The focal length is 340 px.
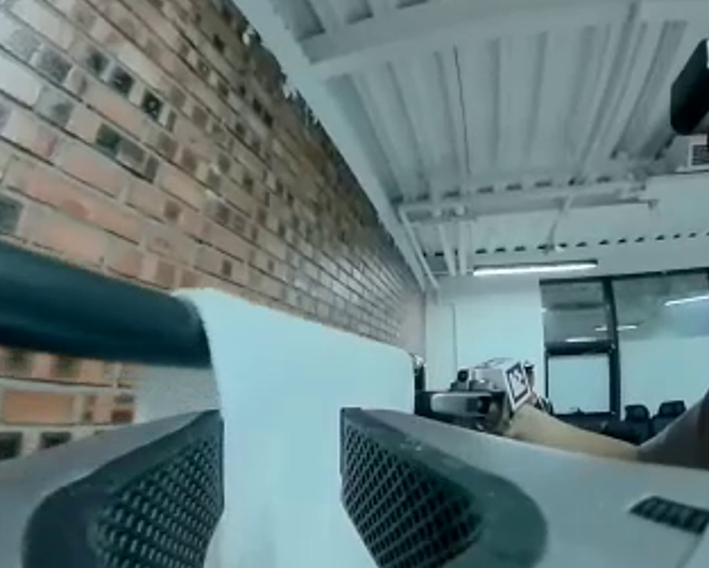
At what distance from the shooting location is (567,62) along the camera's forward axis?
4.708 ft

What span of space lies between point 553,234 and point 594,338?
1.841 meters

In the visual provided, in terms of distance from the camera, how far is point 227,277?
74.4 centimetres

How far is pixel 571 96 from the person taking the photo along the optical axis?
166.4cm

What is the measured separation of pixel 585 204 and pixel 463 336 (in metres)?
2.065

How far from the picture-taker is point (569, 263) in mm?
3174

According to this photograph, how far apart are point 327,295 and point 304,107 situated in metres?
0.725

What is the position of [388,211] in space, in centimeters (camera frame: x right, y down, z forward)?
(24.3, -50.0, 237.3)

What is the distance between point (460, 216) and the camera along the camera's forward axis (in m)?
2.508

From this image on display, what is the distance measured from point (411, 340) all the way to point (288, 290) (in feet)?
7.821

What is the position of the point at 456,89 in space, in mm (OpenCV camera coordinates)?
(578, -1014, 1669)

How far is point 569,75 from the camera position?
1.519m

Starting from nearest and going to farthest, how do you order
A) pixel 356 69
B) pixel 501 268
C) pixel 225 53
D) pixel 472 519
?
pixel 472 519 < pixel 225 53 < pixel 356 69 < pixel 501 268

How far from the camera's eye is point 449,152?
2241mm

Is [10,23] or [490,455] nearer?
[490,455]

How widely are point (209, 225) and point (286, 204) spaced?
14.42 inches

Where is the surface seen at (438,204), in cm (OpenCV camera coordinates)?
(60.0, -54.8, 240.1)

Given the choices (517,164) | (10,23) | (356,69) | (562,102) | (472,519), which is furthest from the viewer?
(517,164)

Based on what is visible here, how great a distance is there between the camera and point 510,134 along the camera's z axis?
6.652ft

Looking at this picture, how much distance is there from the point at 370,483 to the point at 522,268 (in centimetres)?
367.0

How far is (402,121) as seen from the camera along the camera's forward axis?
1939 millimetres

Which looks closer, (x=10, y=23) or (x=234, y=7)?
(x=10, y=23)

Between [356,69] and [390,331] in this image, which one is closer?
[356,69]
